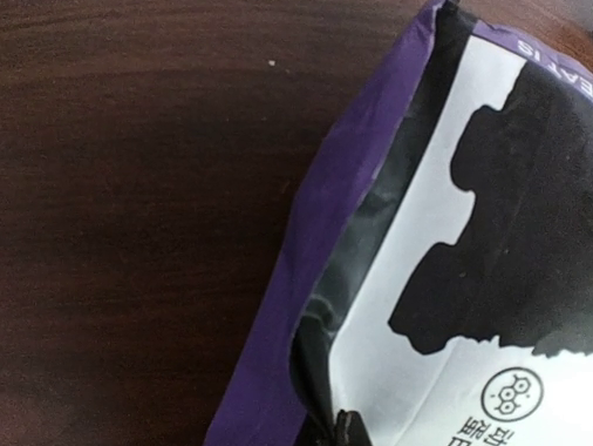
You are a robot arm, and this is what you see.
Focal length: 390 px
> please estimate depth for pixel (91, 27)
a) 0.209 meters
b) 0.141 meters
b) 0.141 meters
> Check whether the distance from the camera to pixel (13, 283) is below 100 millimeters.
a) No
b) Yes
a) No
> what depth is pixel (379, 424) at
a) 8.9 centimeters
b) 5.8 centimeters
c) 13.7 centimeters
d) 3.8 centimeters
a) 8.9 centimeters
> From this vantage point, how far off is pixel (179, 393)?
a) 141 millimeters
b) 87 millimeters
a) 141 millimeters
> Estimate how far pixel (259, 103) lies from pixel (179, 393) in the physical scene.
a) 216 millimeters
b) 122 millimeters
b) 122 millimeters
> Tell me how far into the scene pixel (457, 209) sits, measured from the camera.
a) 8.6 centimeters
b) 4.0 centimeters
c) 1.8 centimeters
a) 8.6 centimeters
